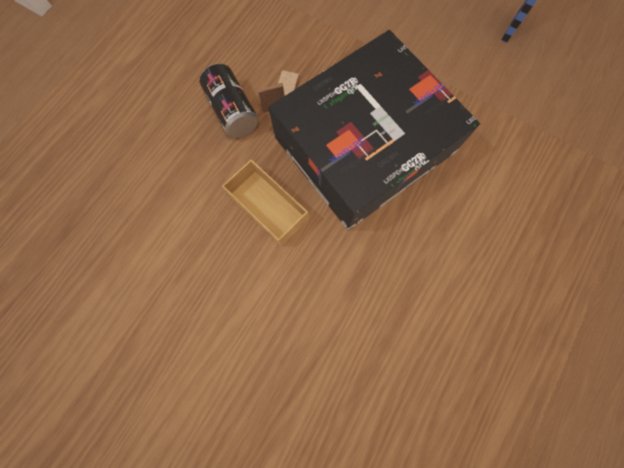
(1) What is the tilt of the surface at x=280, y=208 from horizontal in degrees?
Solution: 0°.
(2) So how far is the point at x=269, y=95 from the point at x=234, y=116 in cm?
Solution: 8.3 centimeters.
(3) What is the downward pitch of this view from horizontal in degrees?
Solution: 76°.
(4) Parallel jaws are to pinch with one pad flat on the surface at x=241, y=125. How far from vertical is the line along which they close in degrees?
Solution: 90°.
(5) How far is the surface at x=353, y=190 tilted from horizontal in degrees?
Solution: 0°.
